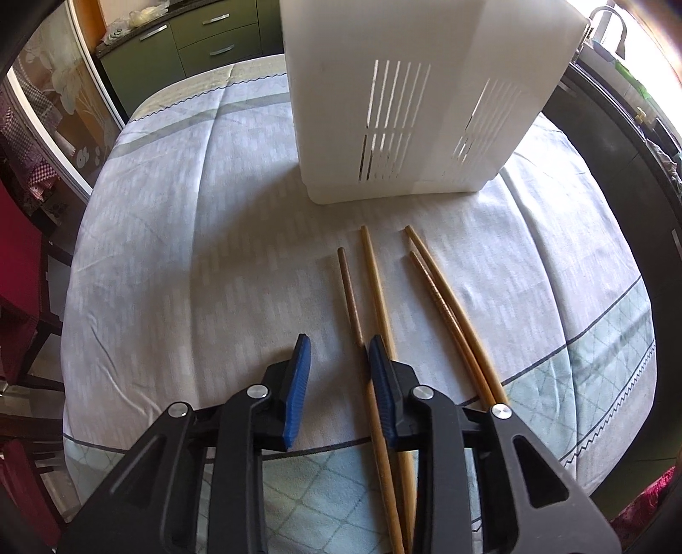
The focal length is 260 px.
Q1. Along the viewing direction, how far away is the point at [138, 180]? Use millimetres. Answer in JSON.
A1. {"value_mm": 169}

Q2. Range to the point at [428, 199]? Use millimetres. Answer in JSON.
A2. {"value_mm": 163}

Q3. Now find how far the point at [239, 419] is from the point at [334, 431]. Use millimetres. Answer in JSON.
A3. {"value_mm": 66}

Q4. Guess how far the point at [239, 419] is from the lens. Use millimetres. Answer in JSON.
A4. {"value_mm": 64}

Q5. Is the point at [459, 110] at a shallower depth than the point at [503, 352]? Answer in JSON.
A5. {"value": true}

